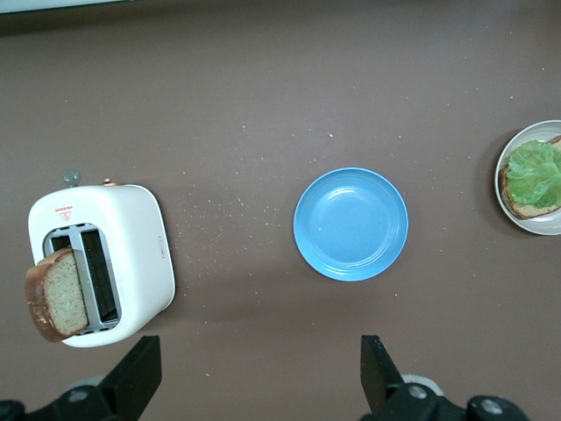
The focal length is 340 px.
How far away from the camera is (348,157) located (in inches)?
23.75

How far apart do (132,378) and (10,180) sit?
2.200 feet

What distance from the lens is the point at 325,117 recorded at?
599 mm

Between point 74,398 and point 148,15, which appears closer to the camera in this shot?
point 74,398

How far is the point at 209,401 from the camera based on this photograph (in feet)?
2.09

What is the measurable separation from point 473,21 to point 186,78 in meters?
0.51

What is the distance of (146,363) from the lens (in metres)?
0.14

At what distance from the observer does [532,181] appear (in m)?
0.56

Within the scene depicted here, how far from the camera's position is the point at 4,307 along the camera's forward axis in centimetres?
62.6

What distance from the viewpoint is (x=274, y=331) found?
62.7cm

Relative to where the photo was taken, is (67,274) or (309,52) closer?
(67,274)

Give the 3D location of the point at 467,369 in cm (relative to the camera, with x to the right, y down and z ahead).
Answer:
(34.3, 28.9, 62.6)

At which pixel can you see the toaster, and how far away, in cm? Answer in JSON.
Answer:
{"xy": [132, 254], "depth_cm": 47.3}

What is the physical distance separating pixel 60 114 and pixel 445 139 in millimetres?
688

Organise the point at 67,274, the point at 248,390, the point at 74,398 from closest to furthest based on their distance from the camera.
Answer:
the point at 74,398 → the point at 67,274 → the point at 248,390

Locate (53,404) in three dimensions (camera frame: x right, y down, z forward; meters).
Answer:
(-0.069, 0.057, 0.101)

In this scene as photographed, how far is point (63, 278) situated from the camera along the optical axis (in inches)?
17.00

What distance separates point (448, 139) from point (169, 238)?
1.739 ft
